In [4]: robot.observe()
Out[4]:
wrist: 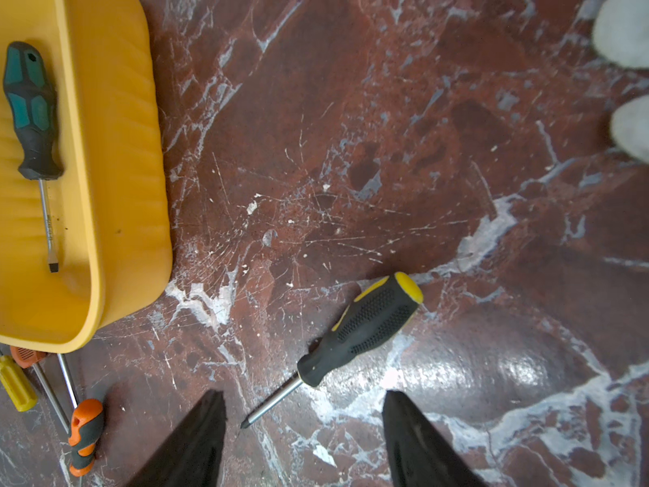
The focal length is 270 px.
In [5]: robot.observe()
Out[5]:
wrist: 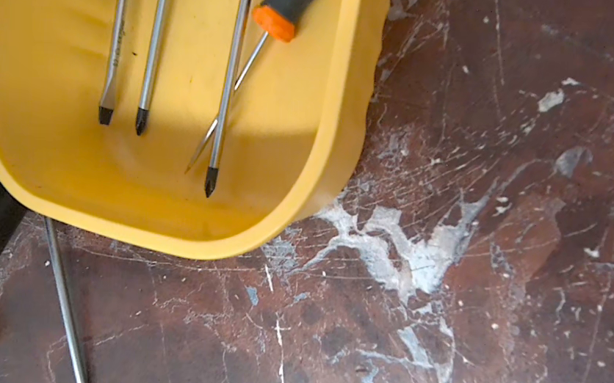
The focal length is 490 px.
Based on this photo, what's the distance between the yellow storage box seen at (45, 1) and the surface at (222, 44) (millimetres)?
78
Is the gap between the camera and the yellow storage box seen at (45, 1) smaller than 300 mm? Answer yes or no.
Yes.
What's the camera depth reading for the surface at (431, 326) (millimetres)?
198
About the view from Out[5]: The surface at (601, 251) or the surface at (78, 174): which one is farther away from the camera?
surface at (78, 174)
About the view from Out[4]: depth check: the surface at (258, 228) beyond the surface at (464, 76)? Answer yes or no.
Yes.
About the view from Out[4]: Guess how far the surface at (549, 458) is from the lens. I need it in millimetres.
145
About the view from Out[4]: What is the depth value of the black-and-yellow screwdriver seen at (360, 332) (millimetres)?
141
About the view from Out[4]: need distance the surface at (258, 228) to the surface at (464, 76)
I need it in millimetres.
136
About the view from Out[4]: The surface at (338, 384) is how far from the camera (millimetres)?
174
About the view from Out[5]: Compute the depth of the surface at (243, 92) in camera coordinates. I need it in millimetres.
232
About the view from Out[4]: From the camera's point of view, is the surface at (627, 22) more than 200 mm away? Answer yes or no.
No.
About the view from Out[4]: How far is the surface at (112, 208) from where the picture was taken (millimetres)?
144
